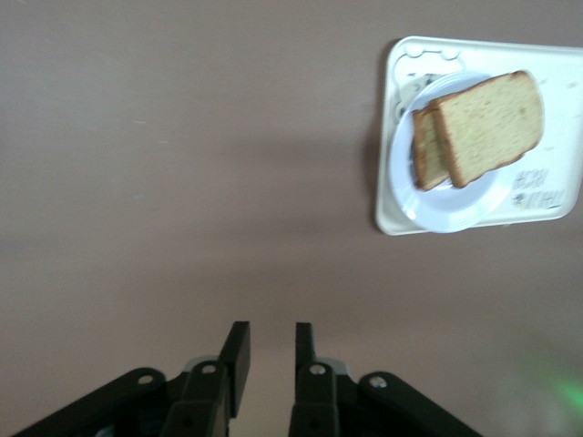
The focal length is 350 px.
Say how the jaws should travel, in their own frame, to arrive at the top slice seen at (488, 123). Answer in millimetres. Right: 250 millimetres, up: 161 millimetres and forward: 285 millimetres
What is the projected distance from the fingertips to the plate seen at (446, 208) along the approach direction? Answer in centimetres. Approx. 37.6 centimetres
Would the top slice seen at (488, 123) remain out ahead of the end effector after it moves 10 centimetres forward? Yep
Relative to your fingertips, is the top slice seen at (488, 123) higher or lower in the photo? Higher
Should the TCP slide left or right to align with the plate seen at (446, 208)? Right
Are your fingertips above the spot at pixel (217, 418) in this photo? Yep
